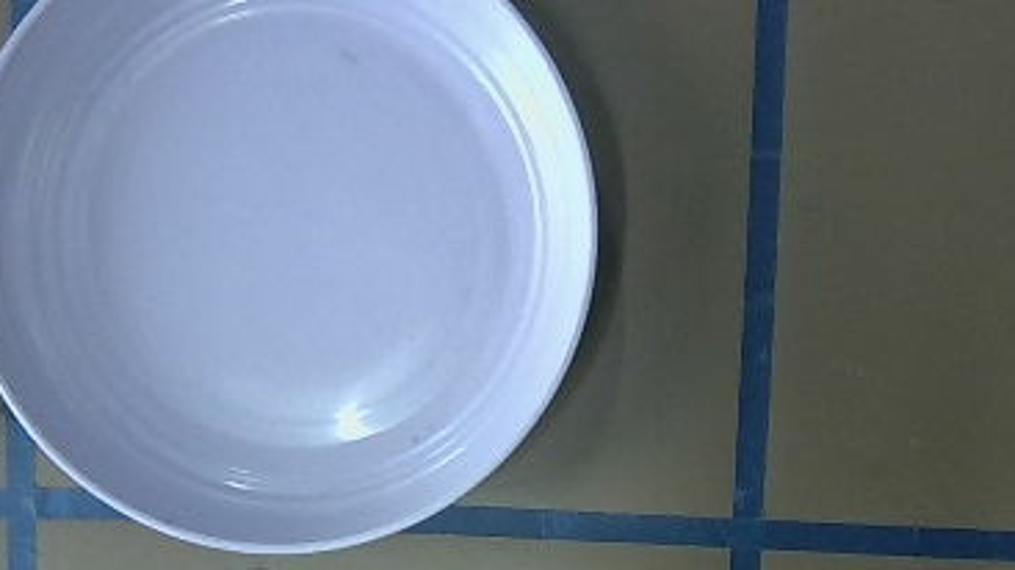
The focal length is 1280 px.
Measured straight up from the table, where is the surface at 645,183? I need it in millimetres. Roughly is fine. approximately 0 mm
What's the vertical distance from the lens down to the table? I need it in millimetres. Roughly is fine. approximately 416 mm
